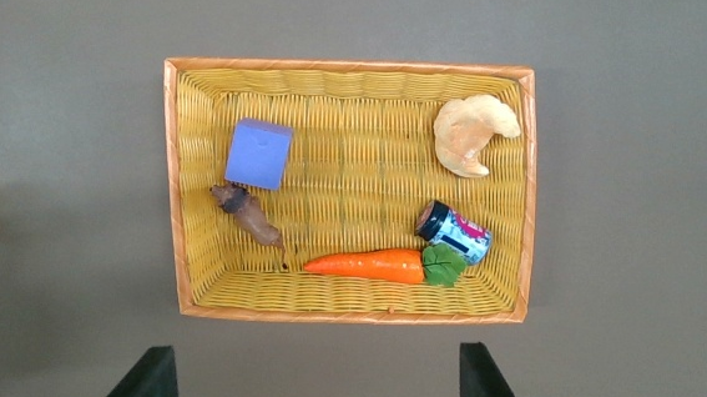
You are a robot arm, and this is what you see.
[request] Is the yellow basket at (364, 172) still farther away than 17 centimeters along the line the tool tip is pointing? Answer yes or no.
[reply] yes
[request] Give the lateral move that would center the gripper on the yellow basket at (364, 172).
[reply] right by 3.0 centimeters
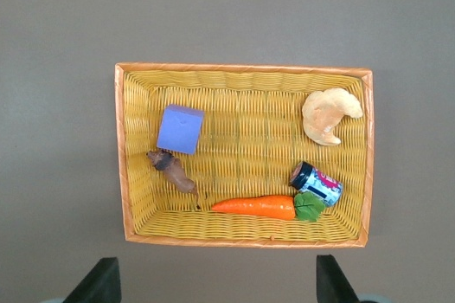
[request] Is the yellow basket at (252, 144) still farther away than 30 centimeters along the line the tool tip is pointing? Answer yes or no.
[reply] yes
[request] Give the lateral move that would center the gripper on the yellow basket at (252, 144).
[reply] right by 3.3 centimeters
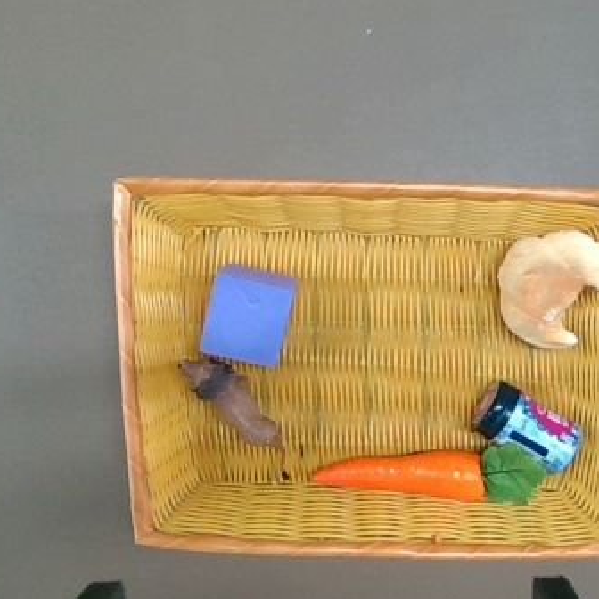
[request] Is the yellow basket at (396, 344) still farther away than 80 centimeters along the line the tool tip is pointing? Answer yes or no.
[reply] no
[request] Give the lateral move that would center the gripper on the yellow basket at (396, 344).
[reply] right by 3.0 centimeters
